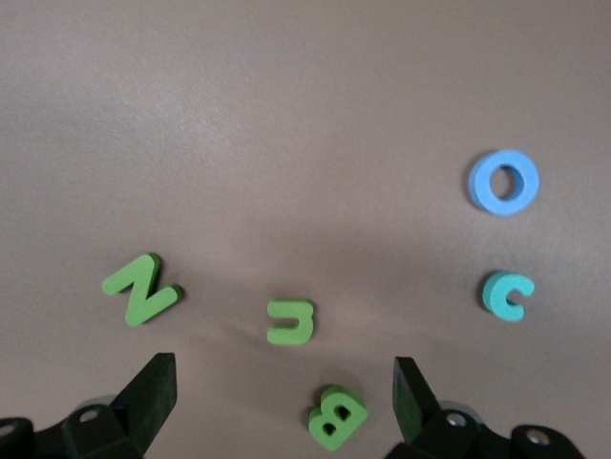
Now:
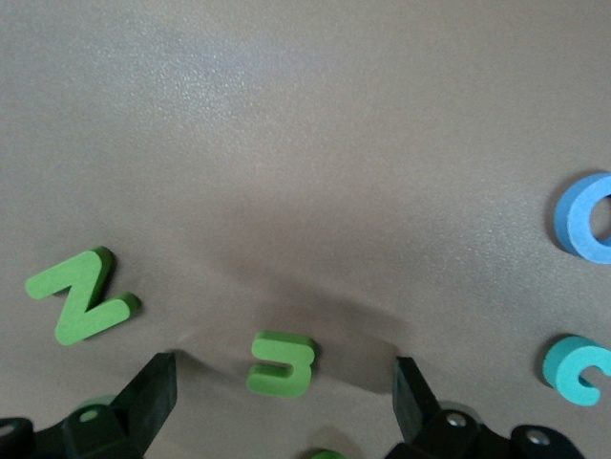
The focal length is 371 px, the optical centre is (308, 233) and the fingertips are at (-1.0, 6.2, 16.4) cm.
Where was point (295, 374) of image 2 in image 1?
[301, 325]
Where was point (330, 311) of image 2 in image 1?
[321, 277]
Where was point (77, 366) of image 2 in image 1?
[144, 340]
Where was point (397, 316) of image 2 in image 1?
[371, 275]
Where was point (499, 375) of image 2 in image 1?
[452, 309]
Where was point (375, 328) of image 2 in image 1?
[356, 286]
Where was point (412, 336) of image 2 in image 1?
[384, 289]
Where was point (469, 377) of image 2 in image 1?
[431, 314]
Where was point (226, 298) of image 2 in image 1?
[245, 278]
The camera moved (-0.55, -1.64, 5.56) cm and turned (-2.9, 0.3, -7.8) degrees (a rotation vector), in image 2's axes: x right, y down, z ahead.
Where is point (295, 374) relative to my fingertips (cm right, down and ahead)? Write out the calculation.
In image 1: (301, 325)
Lens distortion: small
Without the rotation = (301, 325) rotated by (2.9, -0.3, 7.8) degrees = (288, 303)
Parallax in y = 303 - 374 = -71 px
Pixels from centre = 303 - 233 = 70 px
Depth = (focal length * move down - pixels from centre * move ahead) / parallax = (371 * (-1.64) - 70 * 5.56) / (-71) = (-608.44 - 389.2) / (-71) = -997.64 / (-71) = 14.1 cm
Right of the camera = (x - centre x) * depth / focal length = (295 - 308) * 14.1 / 371 = -0.5 cm
Down from the camera = (y - centre y) * depth / focal length = (374 - 233) * 14.1 / 371 = 5.4 cm
Offset = (right, down, depth) - fingertips = (-0.5, 5.4, 14.1) - (-1.0, 6.2, 16.4) = (0.5, -0.8, -2.3) cm
Between the fingers? maybe
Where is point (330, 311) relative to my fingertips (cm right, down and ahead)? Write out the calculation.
In image 1: (321, 277)
Lens distortion: small
Without the rotation = (321, 277) rotated by (2.9, -0.3, 7.8) degrees = (314, 259)
Parallax in y = 259 - 311 = -52 px
Pixels from centre = 259 - 233 = 26 px
Depth = (focal length * move down - pixels from centre * move ahead) / parallax = (371 * (-1.64) - 26 * 5.56) / (-52) = (-608.44 - 144.56) / (-52) = -753 / (-52) = 14.5 cm
Right of the camera = (x - centre x) * depth / focal length = (330 - 308) * 14.5 / 371 = 0.9 cm
Down from the camera = (y - centre y) * depth / focal length = (311 - 233) * 14.5 / 371 = 3.0 cm
Offset = (right, down, depth) - fingertips = (0.9, 3.0, 14.5) - (-1.0, 6.2, 16.4) = (1.9, -3.2, -1.9) cm
Between the fingers? no
